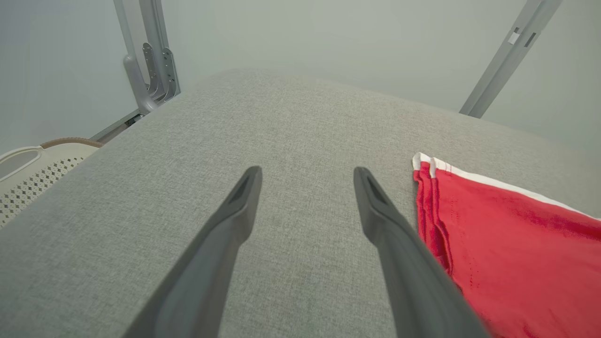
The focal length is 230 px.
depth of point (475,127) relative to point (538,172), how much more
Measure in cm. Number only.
8.0
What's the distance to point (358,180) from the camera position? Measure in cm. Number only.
9.8
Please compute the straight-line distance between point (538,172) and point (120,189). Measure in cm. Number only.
46.7
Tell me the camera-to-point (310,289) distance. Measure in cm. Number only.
15.3
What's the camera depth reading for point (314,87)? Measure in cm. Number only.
38.7
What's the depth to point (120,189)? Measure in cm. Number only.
19.2
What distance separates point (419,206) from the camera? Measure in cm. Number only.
21.0
